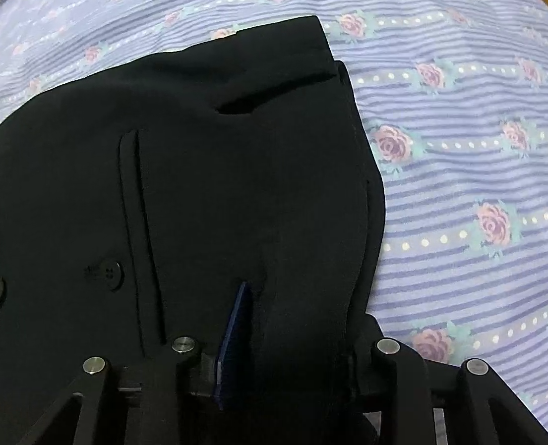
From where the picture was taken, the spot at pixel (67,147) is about 15 centimeters away.
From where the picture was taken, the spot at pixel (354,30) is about 16 centimeters away.
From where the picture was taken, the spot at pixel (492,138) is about 13 centimeters away.
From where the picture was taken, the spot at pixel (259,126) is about 13 centimeters away.
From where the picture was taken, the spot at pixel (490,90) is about 14 centimeters away.
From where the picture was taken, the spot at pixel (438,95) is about 14 centimeters away.
